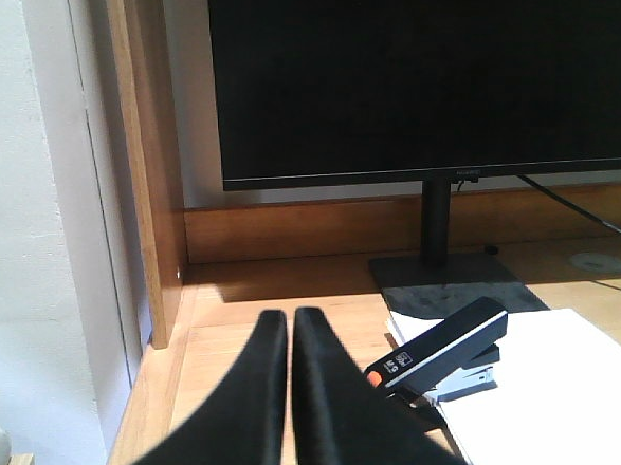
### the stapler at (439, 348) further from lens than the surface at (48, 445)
No

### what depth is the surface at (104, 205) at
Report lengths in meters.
0.588 metres

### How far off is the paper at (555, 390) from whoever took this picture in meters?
0.463 metres

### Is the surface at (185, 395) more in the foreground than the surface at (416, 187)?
Yes

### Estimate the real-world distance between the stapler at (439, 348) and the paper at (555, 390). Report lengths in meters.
0.122 metres

